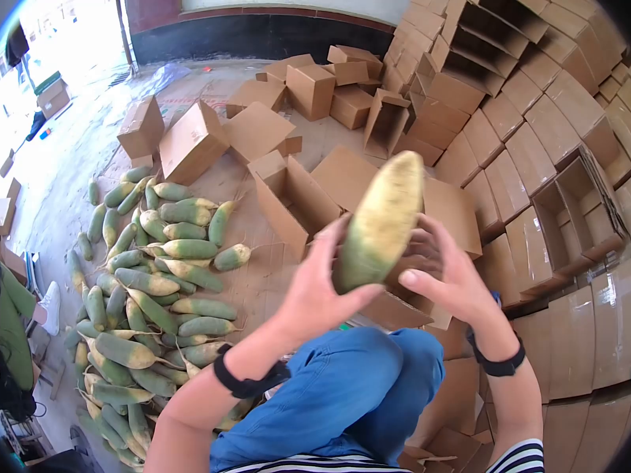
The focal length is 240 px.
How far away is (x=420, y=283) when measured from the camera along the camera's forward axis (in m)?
0.215

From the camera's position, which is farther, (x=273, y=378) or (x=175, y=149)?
(x=175, y=149)

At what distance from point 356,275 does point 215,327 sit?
0.551 meters

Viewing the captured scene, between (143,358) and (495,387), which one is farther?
(143,358)

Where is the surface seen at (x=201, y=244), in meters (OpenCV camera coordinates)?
(-0.364, 0.026, 0.715)

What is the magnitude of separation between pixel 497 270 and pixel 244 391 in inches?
35.78

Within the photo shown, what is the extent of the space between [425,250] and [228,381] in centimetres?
28.4

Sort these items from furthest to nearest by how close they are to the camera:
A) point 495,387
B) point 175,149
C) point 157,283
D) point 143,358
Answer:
point 175,149, point 157,283, point 143,358, point 495,387

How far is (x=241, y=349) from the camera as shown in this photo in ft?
0.772

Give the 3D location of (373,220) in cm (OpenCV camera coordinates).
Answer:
(5.6, -1.6, 22.7)

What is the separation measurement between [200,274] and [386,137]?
110.1 cm

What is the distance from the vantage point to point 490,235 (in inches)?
29.68

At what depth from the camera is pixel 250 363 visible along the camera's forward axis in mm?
230

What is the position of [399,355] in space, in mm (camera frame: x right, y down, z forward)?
(121, 169, 303)

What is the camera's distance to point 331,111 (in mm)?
1199

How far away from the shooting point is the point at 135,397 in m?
0.410

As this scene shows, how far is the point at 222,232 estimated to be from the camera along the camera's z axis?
799 mm

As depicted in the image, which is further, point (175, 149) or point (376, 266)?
point (175, 149)

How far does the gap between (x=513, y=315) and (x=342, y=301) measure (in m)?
0.895

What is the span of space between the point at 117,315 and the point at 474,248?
1.153m

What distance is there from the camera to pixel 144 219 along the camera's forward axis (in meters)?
0.710

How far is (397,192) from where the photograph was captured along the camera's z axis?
21.2cm

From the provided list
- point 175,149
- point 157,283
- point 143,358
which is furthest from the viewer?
point 175,149
